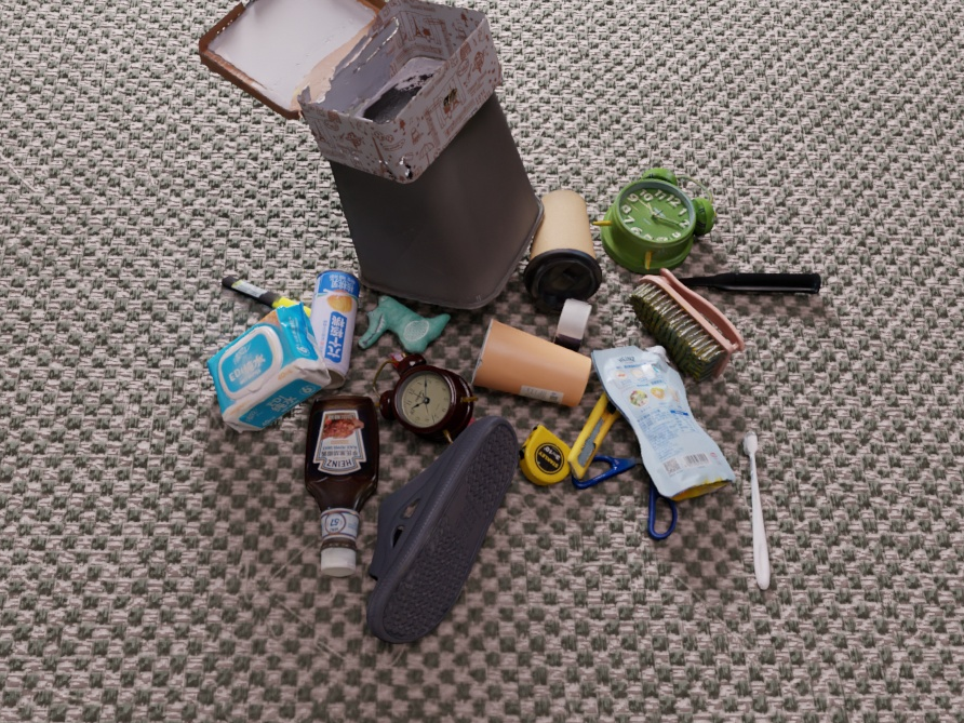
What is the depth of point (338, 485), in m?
1.034
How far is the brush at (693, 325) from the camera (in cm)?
116.6
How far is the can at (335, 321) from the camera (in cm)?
114.1
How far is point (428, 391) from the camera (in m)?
1.116
